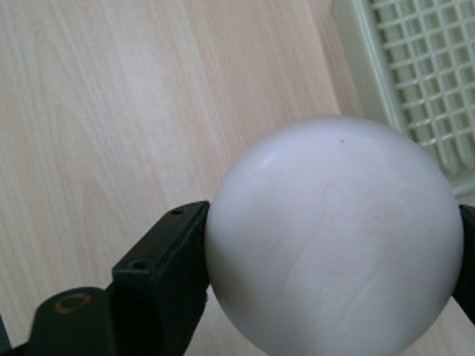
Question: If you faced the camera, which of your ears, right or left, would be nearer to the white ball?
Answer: left

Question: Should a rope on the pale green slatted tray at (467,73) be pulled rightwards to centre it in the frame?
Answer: no

